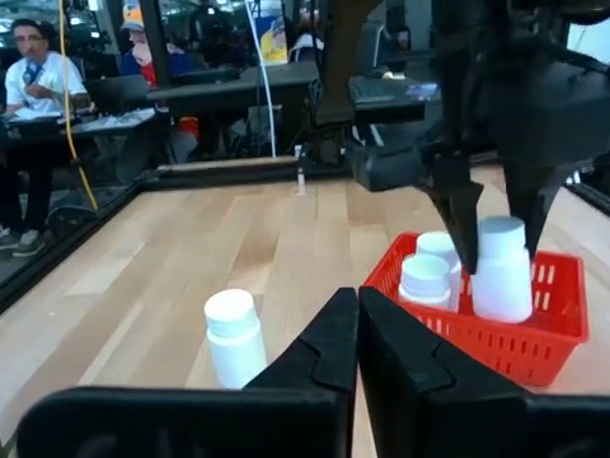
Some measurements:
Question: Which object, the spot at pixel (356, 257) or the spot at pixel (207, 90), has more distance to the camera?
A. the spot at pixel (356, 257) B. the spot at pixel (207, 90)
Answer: B. the spot at pixel (207, 90)

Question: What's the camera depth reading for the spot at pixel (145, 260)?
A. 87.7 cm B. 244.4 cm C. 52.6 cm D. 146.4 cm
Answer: C. 52.6 cm

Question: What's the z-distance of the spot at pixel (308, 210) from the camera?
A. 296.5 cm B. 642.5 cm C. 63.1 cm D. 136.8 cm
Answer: C. 63.1 cm

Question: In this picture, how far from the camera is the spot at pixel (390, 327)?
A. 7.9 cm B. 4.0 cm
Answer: A. 7.9 cm

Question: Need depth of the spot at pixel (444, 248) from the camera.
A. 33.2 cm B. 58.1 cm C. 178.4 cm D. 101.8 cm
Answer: A. 33.2 cm

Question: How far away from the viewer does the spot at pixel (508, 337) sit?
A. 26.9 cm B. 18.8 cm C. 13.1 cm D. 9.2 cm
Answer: A. 26.9 cm

